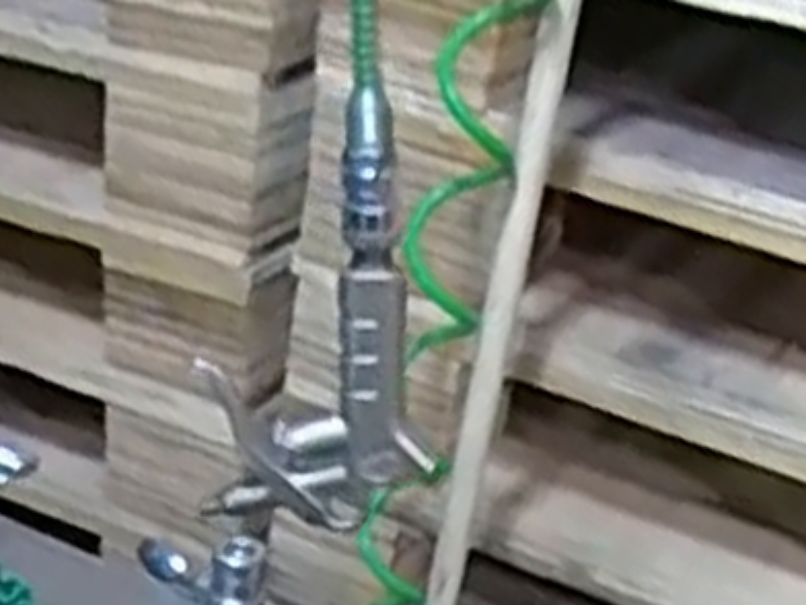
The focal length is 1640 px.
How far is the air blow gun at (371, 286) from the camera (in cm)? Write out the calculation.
Endpoints: (357, 84), (406, 480)
Physical size ≈ 15.6 cm
Apparent size = √((406 − 357)² + (480 − 84)²) = 399 px
Distance = focal length × physical size / apparent size = 1640 × 15.6 / 399 = 64.1 cm
